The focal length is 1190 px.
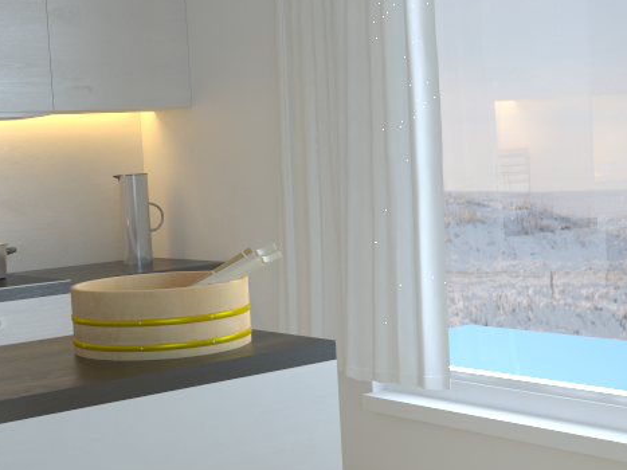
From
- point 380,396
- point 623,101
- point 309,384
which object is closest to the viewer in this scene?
point 309,384

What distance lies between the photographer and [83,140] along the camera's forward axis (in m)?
4.74

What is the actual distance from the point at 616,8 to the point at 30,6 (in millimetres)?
2052

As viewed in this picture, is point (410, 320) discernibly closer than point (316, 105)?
Yes

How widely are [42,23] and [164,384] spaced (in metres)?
2.36

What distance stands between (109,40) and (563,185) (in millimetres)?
1848

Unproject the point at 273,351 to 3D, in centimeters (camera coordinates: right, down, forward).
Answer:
(-8, 23, 235)

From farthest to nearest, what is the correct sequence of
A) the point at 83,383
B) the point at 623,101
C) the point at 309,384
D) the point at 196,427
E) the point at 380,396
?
the point at 380,396
the point at 623,101
the point at 309,384
the point at 196,427
the point at 83,383

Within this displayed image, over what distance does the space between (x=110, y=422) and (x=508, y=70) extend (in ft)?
6.07

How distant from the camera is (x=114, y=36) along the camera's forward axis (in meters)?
4.38

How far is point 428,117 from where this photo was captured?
3.57 meters

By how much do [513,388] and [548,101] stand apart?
0.85 metres

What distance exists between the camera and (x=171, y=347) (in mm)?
2321

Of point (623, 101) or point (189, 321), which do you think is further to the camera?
point (623, 101)

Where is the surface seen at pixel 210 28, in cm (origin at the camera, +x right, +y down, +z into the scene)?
(-39, -78, 447)

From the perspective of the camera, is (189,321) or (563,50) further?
(563,50)

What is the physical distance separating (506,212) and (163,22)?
1674mm

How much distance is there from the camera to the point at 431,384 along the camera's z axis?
358 centimetres

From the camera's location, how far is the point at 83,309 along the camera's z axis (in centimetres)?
238

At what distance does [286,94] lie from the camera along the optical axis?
405 centimetres

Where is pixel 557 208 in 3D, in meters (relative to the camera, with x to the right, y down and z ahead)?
(0.69, -0.07, 3.40)

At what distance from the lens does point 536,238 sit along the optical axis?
3471 millimetres

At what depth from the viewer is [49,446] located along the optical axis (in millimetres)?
2038
